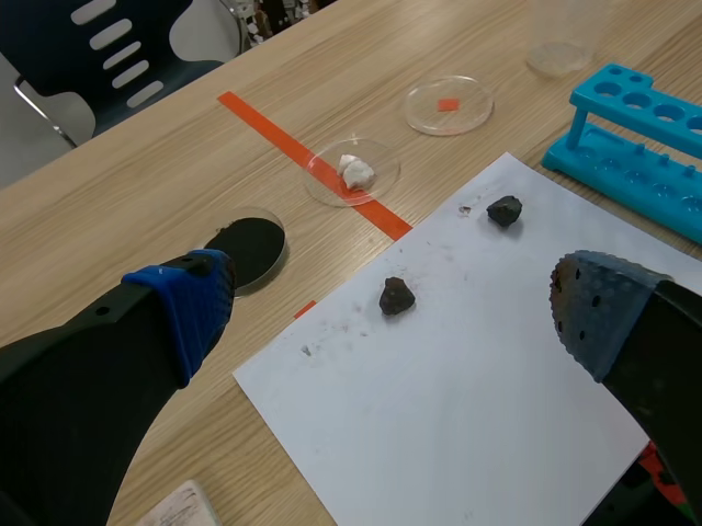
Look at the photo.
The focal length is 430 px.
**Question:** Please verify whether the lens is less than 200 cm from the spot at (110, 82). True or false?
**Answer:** True.

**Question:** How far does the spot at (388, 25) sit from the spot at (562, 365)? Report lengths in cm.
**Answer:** 48.1

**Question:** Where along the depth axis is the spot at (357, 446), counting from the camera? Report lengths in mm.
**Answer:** 268

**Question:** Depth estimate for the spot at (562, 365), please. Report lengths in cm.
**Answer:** 27.7

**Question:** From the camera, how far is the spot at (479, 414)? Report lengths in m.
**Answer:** 0.267

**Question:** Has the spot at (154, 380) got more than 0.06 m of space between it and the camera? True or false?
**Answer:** True.

